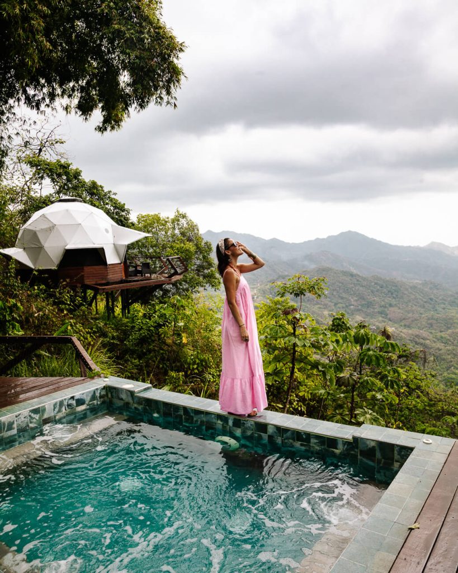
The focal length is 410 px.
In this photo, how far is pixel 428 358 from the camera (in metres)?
8.47

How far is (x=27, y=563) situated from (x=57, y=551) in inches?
7.3

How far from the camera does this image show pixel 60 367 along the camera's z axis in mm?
6449

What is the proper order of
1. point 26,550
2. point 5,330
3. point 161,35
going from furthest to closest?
point 161,35, point 5,330, point 26,550

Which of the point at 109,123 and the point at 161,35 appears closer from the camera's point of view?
the point at 161,35

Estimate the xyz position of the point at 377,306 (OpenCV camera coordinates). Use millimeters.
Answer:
(13471, 1805, 37594)

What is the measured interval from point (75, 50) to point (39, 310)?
516 centimetres

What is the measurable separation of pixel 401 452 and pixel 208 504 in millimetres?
1591

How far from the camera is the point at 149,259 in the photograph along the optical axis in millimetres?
21219

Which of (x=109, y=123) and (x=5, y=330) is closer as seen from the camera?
(x=5, y=330)

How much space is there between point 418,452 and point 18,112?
415 inches

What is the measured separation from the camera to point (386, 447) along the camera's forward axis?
11.1 feet

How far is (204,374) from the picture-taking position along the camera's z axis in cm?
710

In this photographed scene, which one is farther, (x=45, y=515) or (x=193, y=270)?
(x=193, y=270)

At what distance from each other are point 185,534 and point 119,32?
327 inches

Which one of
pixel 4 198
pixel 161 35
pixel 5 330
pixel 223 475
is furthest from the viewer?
pixel 4 198

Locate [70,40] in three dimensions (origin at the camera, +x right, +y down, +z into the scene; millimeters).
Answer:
(-3056, -4740, 7957)

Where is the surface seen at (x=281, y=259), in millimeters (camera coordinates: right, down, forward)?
(9748, -5029, 76688)

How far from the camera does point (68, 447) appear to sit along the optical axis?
434 centimetres

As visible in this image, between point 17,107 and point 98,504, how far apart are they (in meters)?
9.18

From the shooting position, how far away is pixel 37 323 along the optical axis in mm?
7516

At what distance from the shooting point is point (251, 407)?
4.15 meters

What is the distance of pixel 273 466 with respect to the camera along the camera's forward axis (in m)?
3.72
